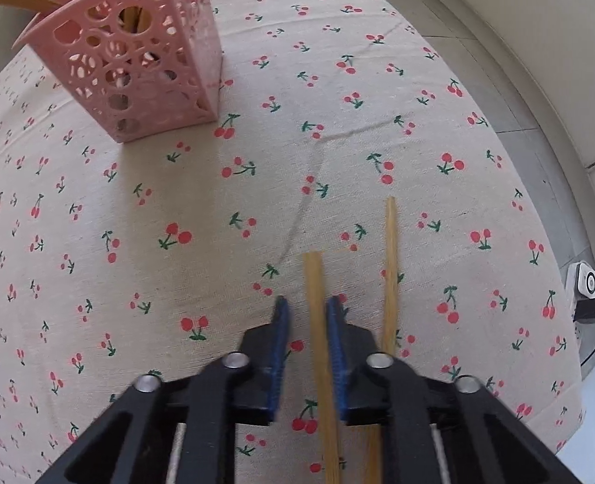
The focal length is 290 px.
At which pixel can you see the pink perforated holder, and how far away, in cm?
[147, 58], 9.3 cm

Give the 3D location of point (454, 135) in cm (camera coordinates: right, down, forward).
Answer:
(9.3, -6.3, 14.4)

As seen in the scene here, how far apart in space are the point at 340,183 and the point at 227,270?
6.8 cm

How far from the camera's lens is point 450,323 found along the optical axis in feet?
0.400

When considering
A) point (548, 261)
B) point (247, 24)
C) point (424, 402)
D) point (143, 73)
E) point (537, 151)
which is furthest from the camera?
point (537, 151)

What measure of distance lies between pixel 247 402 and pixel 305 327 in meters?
0.058

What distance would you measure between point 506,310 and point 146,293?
0.187 m

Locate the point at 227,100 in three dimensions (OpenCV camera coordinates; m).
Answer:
(-0.042, -0.083, 0.151)

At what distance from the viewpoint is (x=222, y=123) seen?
0.147m

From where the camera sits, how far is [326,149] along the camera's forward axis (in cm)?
14.2

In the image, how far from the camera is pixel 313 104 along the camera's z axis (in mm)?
149

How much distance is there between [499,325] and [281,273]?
11.7 centimetres

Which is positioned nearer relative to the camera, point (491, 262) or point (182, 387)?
point (182, 387)

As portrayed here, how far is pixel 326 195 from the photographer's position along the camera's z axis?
137mm

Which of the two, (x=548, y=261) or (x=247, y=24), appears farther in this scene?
(x=247, y=24)

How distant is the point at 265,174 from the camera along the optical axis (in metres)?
0.140

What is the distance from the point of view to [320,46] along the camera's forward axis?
16.1 centimetres

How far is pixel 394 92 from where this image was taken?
15.1cm
